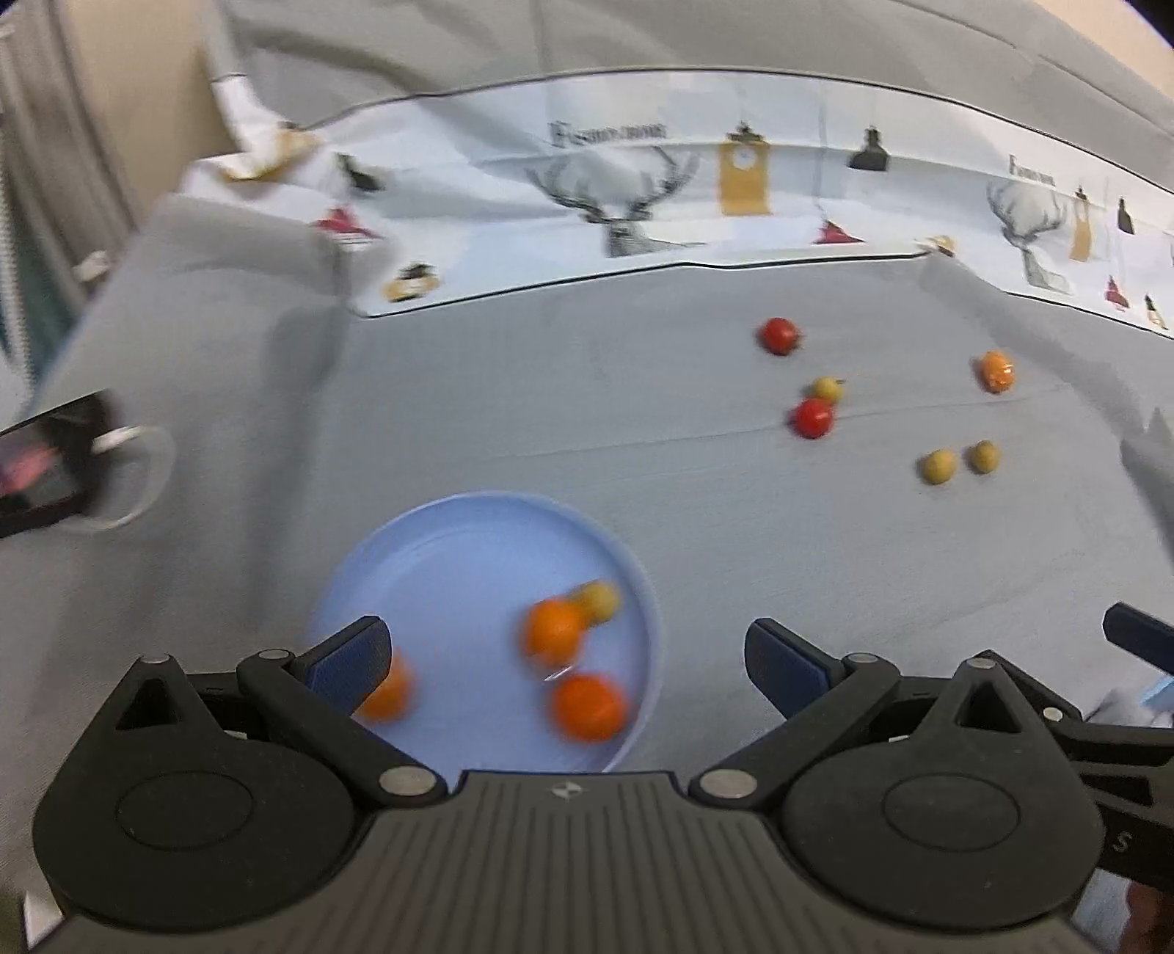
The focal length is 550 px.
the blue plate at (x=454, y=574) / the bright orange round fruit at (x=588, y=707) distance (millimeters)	119
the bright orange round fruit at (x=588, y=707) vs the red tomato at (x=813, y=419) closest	bright orange round fruit
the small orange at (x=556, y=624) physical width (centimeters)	3.1
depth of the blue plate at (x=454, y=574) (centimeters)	32.3
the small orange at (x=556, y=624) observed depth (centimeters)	27.6
